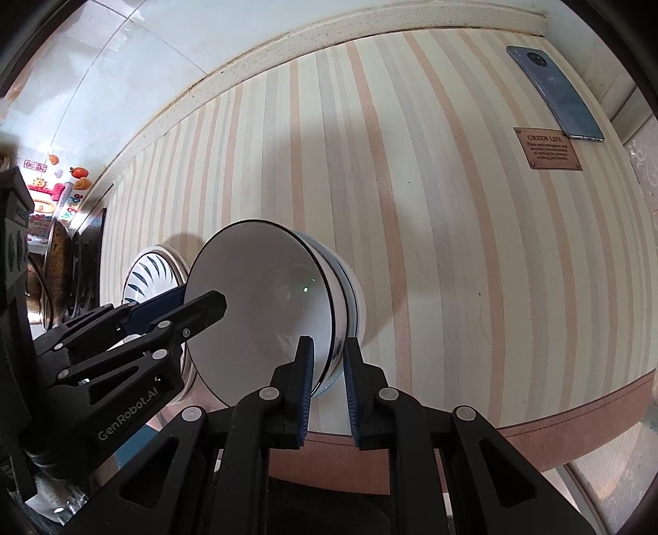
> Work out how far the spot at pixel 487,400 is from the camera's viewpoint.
Estimated at 14.5cm.
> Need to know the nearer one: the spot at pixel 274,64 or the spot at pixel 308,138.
That would be the spot at pixel 308,138.
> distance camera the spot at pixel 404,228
Close to 18.0cm.
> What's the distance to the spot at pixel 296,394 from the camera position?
Its depth is about 7.5cm.
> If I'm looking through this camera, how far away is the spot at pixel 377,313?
The camera is 18.3cm from the spot at pixel 377,313.
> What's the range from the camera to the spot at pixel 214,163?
The spot at pixel 214,163 sits about 26.4cm away.
